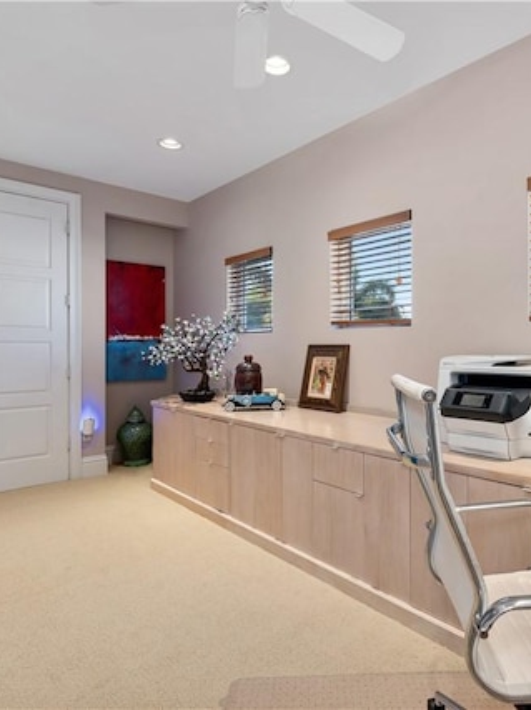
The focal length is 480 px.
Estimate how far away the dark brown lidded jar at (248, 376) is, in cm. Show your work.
Endpoints: (248, 354), (248, 394)
Physical size ≈ 31.4 cm
Size in pixels = 394 - 354 = 40 px
Distance = focal length · physical size / size in pixels = 480 · 31.4 / 40 = 376.8 cm
